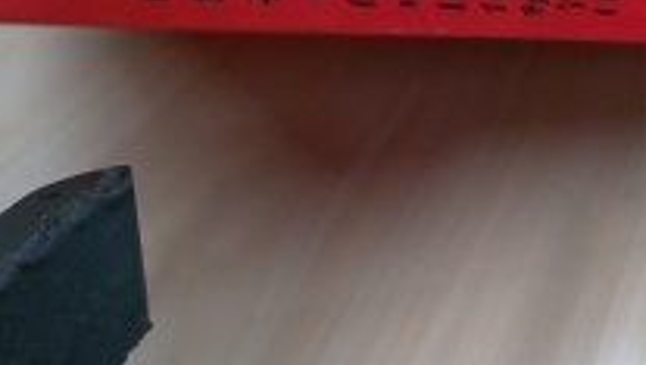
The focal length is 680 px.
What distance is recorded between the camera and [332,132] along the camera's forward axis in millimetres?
212

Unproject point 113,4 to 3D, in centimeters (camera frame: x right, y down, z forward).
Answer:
(-2.5, -2.1, 8.3)

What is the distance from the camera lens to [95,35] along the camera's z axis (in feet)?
0.77

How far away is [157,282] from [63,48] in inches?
3.82

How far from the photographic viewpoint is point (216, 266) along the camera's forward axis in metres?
0.18

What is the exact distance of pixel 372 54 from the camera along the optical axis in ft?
0.77

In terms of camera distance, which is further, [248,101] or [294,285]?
[248,101]

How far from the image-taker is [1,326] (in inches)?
2.55

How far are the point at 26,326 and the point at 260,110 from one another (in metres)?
0.15

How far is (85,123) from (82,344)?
0.477ft

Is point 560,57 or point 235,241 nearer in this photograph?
point 235,241

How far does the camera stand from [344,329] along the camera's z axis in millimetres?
172

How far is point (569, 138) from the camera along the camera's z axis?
0.700 ft

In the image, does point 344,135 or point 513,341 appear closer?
point 513,341

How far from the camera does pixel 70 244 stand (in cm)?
7.4

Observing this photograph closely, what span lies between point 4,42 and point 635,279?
0.21 metres

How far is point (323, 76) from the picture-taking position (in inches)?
8.95

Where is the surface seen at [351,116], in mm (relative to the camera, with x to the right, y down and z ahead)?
(10, -21, 217)

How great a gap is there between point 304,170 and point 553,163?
0.08m

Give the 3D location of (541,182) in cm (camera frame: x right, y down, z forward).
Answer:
(6.7, 0.0, 20.1)

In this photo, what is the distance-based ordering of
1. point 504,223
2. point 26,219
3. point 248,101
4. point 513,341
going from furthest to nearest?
point 248,101, point 504,223, point 513,341, point 26,219

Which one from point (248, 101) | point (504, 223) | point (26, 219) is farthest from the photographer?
point (248, 101)

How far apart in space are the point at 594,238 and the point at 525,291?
0.03 meters
